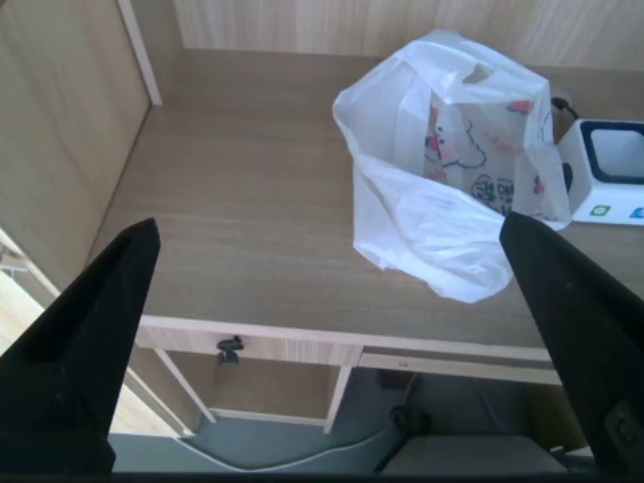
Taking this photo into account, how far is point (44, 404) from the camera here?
0.071 m

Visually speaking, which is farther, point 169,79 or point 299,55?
point 299,55

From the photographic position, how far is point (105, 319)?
93 millimetres

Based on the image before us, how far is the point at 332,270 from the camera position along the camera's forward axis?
482mm

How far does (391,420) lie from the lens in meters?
1.051

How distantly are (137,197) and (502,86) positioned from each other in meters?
0.458

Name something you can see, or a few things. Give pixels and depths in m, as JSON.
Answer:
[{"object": "scanner", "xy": [620, 169], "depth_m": 0.516}, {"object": "printed pack", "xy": [468, 141], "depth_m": 0.600}]

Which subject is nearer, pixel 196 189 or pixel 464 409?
pixel 196 189

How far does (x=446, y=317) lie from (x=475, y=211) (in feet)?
0.372

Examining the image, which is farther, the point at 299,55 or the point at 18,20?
the point at 299,55

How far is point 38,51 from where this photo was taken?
363mm

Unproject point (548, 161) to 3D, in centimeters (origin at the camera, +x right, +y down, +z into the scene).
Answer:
(24.8, -8.8, 51.5)

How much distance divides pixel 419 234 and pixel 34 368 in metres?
0.388

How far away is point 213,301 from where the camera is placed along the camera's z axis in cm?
44.9

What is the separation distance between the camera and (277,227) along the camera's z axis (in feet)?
1.671

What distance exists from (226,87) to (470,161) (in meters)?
0.354

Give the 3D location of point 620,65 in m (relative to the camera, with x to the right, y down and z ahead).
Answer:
(0.440, -0.261, 0.702)

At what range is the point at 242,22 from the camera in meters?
0.661
